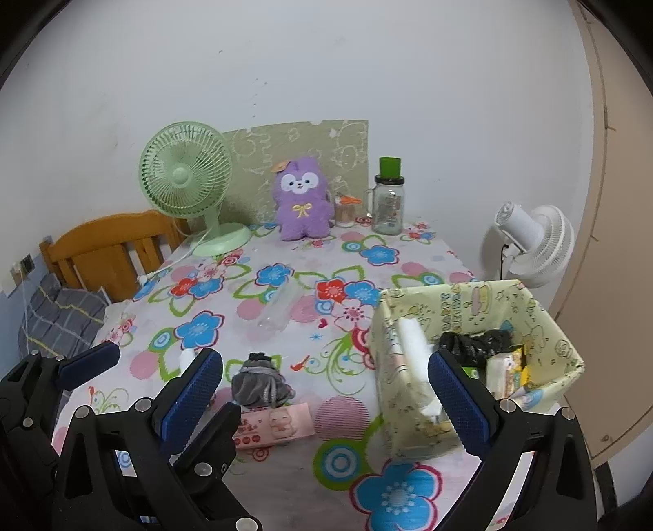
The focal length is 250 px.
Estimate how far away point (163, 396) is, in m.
0.072
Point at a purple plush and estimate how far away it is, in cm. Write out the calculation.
Pixel: (302, 200)
Opposite edges: (275, 201), (328, 196)
Span in pixels = sqrt((328 - 275)^2 + (201 - 196)^2) = 53 px
Actual span ≈ 13.0 cm
Depth = focal length * actual span / span in pixels = 250 * 13.0 / 53 = 61.3 cm
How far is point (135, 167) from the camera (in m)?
0.571
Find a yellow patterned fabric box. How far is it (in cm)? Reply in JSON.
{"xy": [449, 302], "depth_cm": 25.7}
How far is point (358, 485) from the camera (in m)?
0.171
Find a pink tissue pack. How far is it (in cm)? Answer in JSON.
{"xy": [277, 422], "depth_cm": 22.4}
